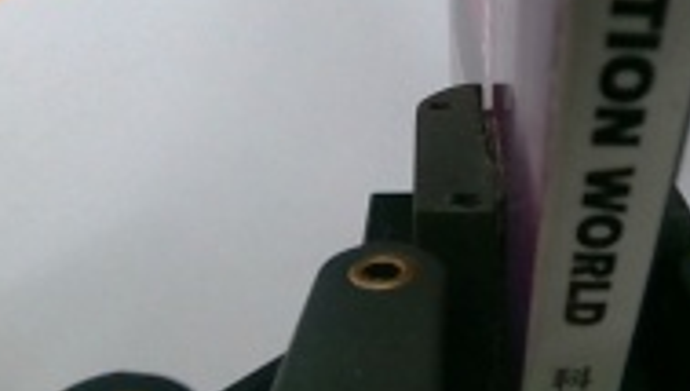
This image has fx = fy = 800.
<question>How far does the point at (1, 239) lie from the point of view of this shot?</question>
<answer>340 millimeters</answer>
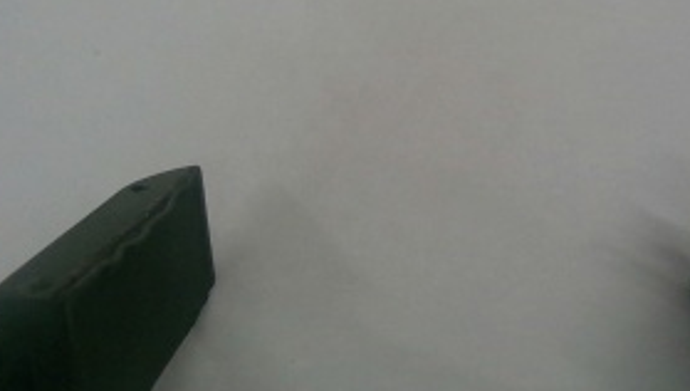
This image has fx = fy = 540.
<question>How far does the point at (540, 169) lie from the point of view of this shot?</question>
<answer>108 millimeters</answer>
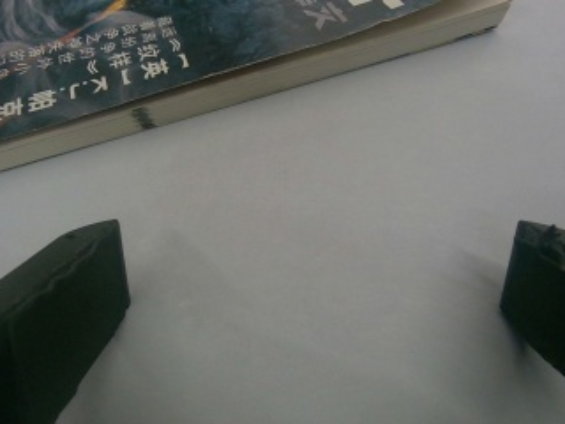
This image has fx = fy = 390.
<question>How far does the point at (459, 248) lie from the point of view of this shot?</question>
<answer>105 millimeters</answer>
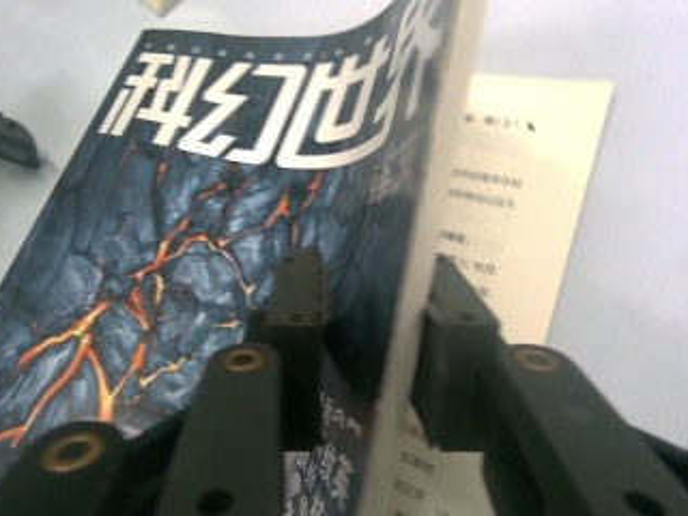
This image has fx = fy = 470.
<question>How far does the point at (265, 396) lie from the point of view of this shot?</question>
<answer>62 millimeters</answer>
